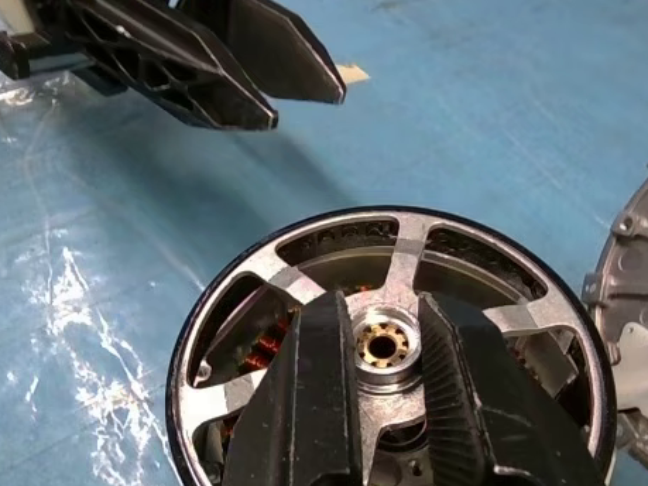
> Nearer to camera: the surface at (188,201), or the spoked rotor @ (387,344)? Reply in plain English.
Between the surface at (188,201) and the spoked rotor @ (387,344), the lens is nearest to the spoked rotor @ (387,344).
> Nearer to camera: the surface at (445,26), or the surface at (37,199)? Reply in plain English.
Between the surface at (445,26) and the surface at (37,199), the lens is nearest to the surface at (37,199).
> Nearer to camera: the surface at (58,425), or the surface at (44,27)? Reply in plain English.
Between the surface at (58,425) and the surface at (44,27), the lens is nearest to the surface at (58,425).
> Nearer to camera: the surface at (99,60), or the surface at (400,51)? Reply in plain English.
Between the surface at (99,60) and the surface at (400,51), the lens is nearest to the surface at (99,60).
